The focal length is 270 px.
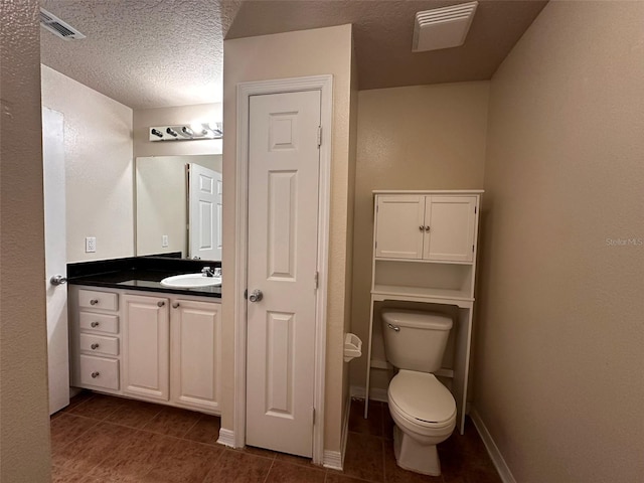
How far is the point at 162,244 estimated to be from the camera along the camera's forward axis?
247cm

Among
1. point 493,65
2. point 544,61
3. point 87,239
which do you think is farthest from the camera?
point 87,239

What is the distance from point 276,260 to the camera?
1.52 m

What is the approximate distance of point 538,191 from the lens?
1290mm

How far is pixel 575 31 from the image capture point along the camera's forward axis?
1.07 m

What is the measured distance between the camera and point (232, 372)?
1602 mm

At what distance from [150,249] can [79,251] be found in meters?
0.50

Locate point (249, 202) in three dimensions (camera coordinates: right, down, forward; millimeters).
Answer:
(-411, -218, 1525)

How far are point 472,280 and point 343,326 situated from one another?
0.90 m

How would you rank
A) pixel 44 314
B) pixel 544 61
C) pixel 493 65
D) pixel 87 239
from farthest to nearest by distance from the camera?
pixel 87 239
pixel 493 65
pixel 544 61
pixel 44 314

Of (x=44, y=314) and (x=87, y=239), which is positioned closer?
(x=44, y=314)

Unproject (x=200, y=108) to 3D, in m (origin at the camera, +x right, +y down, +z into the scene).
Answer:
(-1.04, -1.15, 2.33)

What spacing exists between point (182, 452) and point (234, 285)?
3.39 feet

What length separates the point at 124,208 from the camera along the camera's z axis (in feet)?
7.98

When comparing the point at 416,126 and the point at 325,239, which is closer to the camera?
the point at 325,239

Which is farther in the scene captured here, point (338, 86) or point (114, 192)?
point (114, 192)

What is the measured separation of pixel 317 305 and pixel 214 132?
1698mm

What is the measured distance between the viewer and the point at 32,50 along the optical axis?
1.66 feet

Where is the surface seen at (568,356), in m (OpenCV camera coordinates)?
(0.96, 0.45, 1.06)

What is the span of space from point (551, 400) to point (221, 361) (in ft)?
5.59

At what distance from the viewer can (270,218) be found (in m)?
1.51

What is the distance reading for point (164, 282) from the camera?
6.54 feet

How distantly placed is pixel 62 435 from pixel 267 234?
72.2 inches
